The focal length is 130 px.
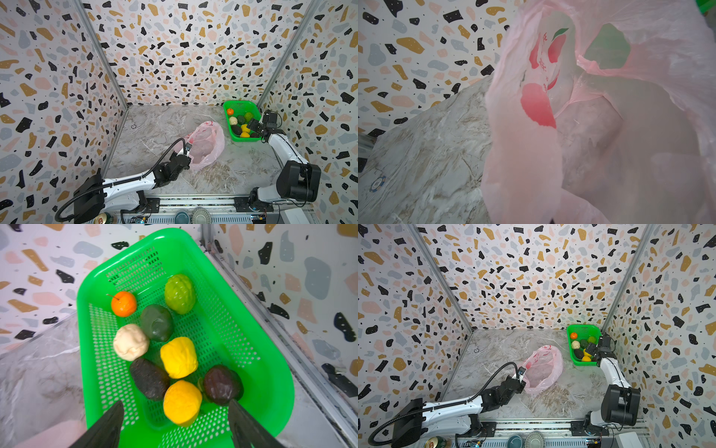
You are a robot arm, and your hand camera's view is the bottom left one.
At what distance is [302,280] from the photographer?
20.8 cm

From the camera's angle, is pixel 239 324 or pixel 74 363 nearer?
pixel 239 324

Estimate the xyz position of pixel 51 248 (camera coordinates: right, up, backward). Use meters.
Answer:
(-0.282, 0.181, -0.284)

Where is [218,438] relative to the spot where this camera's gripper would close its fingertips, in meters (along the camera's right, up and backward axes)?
(0.050, -0.059, -0.048)

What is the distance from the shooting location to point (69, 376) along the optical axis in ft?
1.07

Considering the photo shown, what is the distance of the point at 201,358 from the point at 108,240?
0.35 meters

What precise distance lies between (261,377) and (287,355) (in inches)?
5.64

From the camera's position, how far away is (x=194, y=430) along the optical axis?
18.4 centimetres

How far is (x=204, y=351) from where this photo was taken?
0.26 m

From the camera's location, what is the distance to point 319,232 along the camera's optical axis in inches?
6.51

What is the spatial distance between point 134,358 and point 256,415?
0.21 metres

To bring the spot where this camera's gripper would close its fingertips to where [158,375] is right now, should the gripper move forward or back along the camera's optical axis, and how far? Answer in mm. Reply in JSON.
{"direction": "forward", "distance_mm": 122}

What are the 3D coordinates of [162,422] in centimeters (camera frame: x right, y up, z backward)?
(-2.6, -15.6, -23.8)

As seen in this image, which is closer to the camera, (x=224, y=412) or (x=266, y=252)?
(x=224, y=412)

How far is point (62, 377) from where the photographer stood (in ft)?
1.09

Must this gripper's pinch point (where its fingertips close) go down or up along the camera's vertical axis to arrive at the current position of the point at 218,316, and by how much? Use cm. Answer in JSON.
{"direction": "up", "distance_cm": 8.1}

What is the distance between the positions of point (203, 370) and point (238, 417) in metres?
0.17

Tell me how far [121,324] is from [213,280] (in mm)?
245

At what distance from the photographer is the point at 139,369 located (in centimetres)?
22.5

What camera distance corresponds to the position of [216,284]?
20.0 centimetres

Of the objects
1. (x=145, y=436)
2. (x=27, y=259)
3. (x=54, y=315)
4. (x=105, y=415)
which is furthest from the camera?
(x=54, y=315)

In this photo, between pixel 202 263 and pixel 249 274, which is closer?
pixel 202 263

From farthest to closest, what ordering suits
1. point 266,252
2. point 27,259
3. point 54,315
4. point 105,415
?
1. point 54,315
2. point 27,259
3. point 266,252
4. point 105,415

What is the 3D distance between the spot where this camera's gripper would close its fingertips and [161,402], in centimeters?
17.4

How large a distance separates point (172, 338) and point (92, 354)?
154 millimetres

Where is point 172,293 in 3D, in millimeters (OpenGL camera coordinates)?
(-7, 74, -247)

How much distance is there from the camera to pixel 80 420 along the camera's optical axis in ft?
0.92
